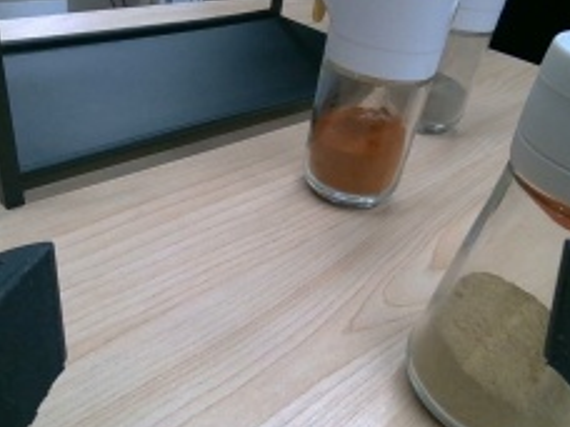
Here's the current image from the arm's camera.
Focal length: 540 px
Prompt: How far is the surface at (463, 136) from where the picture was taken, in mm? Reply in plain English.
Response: I'd estimate 448 millimeters.

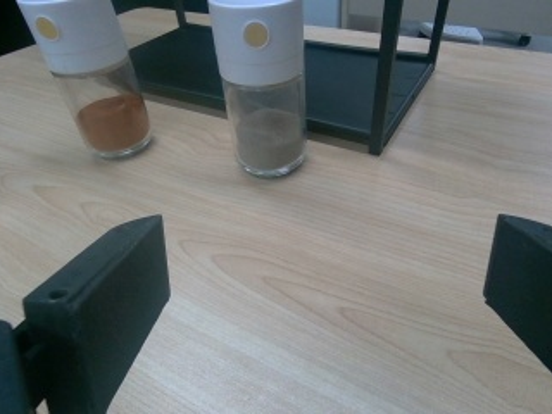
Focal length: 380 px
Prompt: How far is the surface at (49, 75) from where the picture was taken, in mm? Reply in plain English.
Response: I'd estimate 468 millimeters.

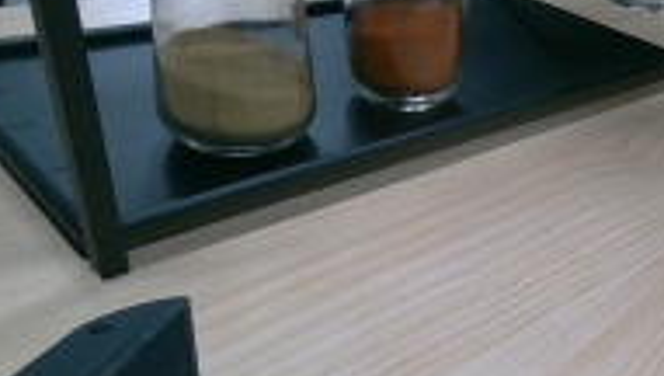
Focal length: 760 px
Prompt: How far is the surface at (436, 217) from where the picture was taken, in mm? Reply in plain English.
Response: I'd estimate 316 millimeters.

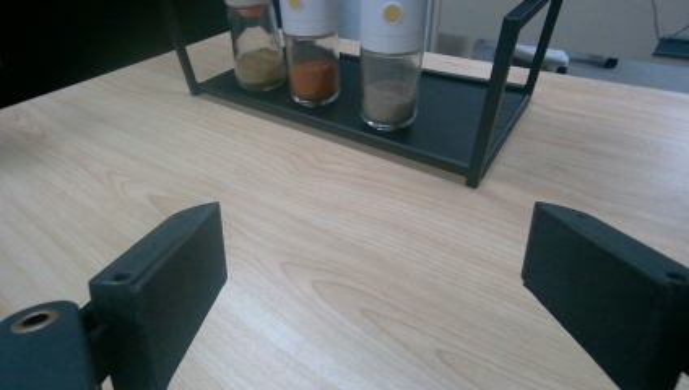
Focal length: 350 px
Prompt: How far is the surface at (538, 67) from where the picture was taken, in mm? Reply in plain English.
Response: I'd estimate 354 millimeters.

